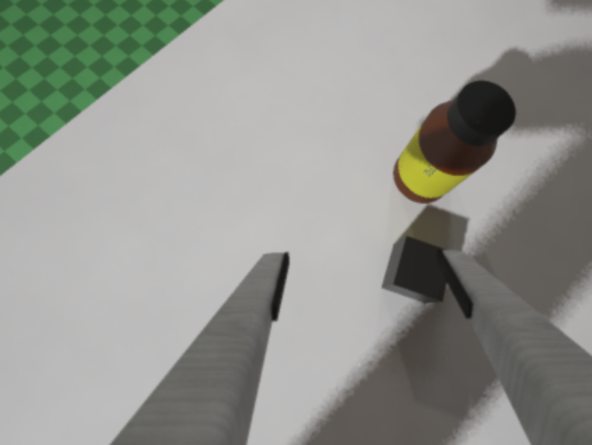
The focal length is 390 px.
Query: What offset, measured in the gripper's frame, separates the fingertips from the block at (415,271), in millimetres? Roughly is fine. Write numbers in words.
Result: Thirty-nine millimetres right, then fifty-two millimetres down, then eighty-one millimetres forward.
Query: What offset, measured in the gripper's frame, separates the fingertips from the bottle at (454,141), in millimetres? Roughly is fine. Write numbers in words.
Result: Fifty-three millimetres right, then twenty-six millimetres up, then seventy-six millimetres forward.
Query: What offset, measured in the gripper's frame, separates the fingertips from point (527,148), in millimetres? Roughly is fine. Write numbers in words.
Result: One hundred forty millimetres right, then three millimetres up, then one hundred seventy-two millimetres forward.
Query: How distant is point (319,221) from the gripper fingertips, in millimetres? Roughly is fine. Write numbers in words.
Result: One hundred twenty-nine millimetres.
Query: how far forward along the gripper's axis is point (500,218) relative to the finger tips
I need it in millimetres. Roughly is fine. Write numbers in words.
Result: One hundred thirty-seven millimetres.
